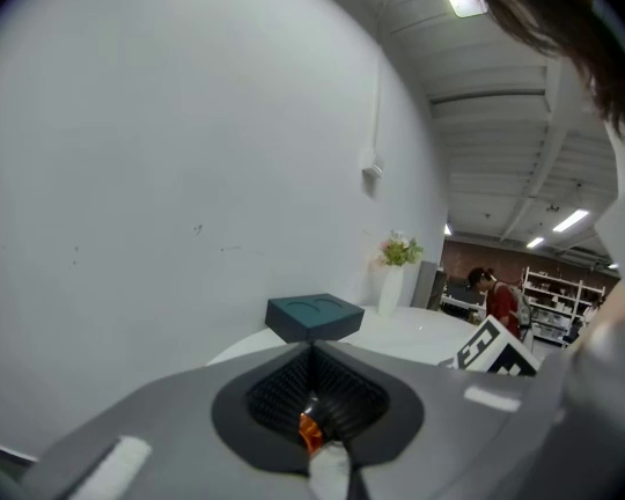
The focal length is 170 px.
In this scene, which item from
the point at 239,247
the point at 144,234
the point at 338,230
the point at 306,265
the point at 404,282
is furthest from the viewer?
the point at 404,282

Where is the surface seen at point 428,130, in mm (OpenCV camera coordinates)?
(950, -982, 1136)

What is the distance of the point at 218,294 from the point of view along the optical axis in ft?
1.14

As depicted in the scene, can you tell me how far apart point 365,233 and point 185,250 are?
0.60m

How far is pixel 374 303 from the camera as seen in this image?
0.83m

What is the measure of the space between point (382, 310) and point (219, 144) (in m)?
0.73

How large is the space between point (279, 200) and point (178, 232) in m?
0.24

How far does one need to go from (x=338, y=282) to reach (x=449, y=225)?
4.87 meters

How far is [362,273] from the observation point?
0.71 m

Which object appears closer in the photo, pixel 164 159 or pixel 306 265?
pixel 164 159

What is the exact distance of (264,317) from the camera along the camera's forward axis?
43.1 centimetres

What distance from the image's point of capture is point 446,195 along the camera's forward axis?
1694 millimetres

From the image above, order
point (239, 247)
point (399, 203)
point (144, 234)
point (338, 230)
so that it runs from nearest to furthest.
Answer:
point (144, 234), point (239, 247), point (338, 230), point (399, 203)

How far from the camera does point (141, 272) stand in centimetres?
24.2

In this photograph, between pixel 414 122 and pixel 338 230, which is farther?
pixel 414 122

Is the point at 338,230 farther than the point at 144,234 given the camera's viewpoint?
Yes

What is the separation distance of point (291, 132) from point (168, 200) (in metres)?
0.33

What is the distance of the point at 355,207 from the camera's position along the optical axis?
2.026 feet

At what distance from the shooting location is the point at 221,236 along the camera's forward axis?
340 mm

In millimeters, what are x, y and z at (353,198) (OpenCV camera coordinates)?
(145, -182, 601)

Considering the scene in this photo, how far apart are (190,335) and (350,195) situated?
61.4 cm

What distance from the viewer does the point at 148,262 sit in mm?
250

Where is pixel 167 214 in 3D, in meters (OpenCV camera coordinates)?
(-0.269, -0.069, 0.265)
